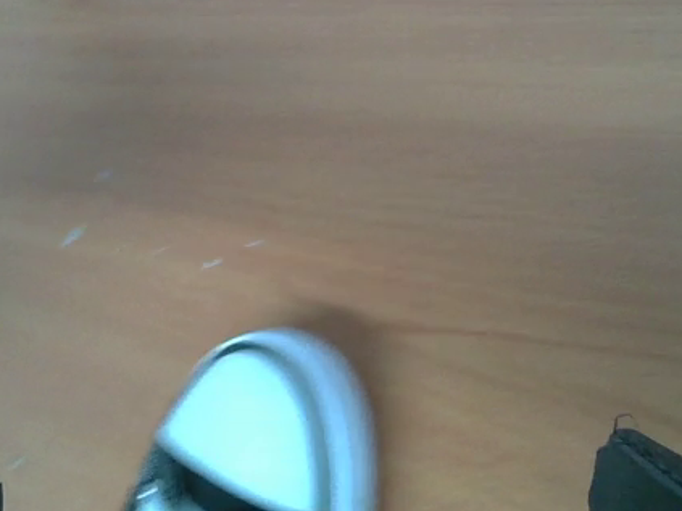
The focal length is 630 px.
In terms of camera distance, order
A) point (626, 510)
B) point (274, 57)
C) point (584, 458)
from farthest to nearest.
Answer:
1. point (274, 57)
2. point (584, 458)
3. point (626, 510)

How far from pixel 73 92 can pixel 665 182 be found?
0.342 m

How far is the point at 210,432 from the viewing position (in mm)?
218

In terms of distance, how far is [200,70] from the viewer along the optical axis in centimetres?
35.6

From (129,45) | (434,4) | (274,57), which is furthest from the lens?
(129,45)

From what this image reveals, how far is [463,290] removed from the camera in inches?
9.74

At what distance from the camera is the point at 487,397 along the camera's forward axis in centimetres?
22.9

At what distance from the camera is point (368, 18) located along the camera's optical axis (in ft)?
1.056

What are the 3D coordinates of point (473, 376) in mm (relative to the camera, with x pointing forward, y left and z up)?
(233, -47, -43)

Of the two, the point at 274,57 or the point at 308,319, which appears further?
the point at 274,57

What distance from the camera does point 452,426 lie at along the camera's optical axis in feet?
0.752

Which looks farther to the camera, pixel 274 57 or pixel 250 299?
pixel 274 57

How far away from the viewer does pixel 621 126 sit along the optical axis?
0.250 meters

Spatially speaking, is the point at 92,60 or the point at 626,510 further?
the point at 92,60

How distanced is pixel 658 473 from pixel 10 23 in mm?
532

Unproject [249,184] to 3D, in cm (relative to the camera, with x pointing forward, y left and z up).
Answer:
(30.9, 4.6, 3.5)

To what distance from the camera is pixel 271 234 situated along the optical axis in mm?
292

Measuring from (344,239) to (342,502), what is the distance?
0.111 m

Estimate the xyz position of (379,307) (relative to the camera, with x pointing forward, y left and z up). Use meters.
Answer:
(0.257, -0.015, -0.021)

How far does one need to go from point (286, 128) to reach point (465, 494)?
0.610 feet

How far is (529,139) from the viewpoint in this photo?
0.262 m

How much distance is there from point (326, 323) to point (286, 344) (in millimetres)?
41

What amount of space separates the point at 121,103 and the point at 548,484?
306mm
